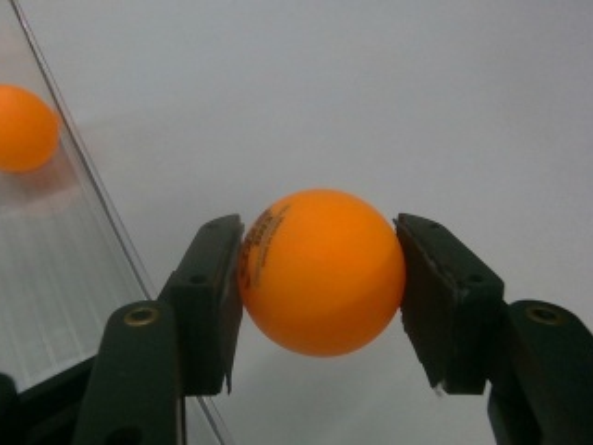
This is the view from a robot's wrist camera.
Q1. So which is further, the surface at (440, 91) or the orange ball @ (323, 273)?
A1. the surface at (440, 91)

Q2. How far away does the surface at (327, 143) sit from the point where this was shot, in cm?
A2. about 25.6 cm

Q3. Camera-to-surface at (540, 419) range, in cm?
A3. about 5.4 cm

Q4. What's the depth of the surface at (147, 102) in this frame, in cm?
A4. about 23.9 cm

